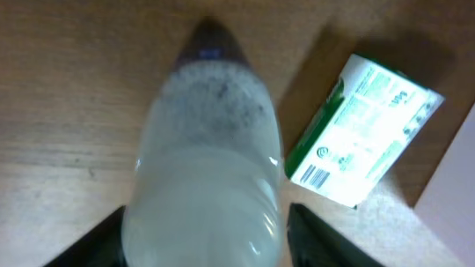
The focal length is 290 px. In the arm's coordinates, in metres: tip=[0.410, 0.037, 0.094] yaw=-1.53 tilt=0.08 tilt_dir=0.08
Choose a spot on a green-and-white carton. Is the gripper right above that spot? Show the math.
Green-and-white carton: at (373, 114)
Where the gripper would land: (214, 112)
Gap right in the image ~ 0.092 m
Gap up in the image ~ 0.009 m
Image right, in the arm's axes = (cos(yaw), sin(yaw)) = (cos(-1.53), sin(-1.53)) = (0.041, -0.999)
Image up, in the arm's axes = (-sin(yaw), cos(yaw)) = (0.999, 0.041)
Move = gap right * image right + gap up * image up = 0.092 * (0.041, -0.999) + 0.009 * (0.999, 0.041) = (0.013, -0.092) m
New position = tip + move = (0.410, 0.037) + (0.013, -0.092) = (0.423, -0.055) m
Length of the move = sqrt(0.013**2 + (-0.092)**2) = 0.093 m
Lined up (within 0.02 m)? 0.093 >= 0.02, so no
